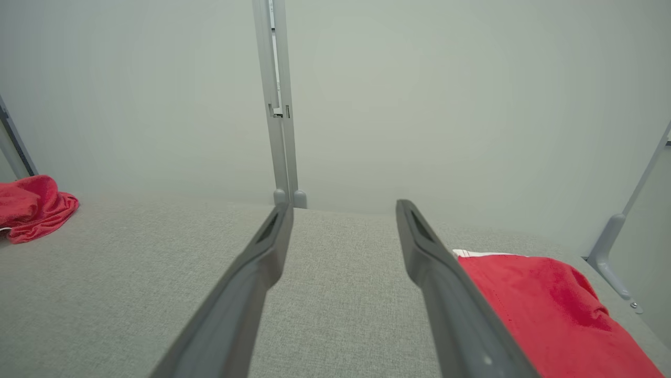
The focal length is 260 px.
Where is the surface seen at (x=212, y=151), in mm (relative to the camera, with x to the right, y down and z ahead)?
(-392, -117, 829)

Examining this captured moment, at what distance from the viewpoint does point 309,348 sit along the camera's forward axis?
24.3cm

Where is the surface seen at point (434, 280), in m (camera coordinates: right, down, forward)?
(0.030, 0.027, 0.076)

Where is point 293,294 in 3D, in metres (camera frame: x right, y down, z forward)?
(-0.046, 0.123, 0.298)

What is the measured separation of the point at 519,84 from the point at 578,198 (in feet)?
1.242

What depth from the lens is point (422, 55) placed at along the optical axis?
614mm

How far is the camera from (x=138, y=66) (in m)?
0.741

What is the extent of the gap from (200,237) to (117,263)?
0.107 m

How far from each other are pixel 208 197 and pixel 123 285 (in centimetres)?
63.2

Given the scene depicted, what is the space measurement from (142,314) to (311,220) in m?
0.259

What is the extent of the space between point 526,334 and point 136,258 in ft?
1.499

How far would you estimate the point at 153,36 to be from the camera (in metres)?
0.697

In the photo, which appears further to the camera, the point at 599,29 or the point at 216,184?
the point at 216,184

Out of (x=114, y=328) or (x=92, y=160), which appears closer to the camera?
(x=114, y=328)

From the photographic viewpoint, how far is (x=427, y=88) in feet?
2.116

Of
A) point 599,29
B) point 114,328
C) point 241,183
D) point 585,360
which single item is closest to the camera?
point 585,360

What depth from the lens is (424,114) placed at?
674mm

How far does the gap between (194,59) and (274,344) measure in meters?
0.765

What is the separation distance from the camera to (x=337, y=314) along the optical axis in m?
0.276

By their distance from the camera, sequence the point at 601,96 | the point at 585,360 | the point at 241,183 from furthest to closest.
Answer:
the point at 241,183 > the point at 601,96 > the point at 585,360

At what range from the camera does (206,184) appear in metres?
0.888

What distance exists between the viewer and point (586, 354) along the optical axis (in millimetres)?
207
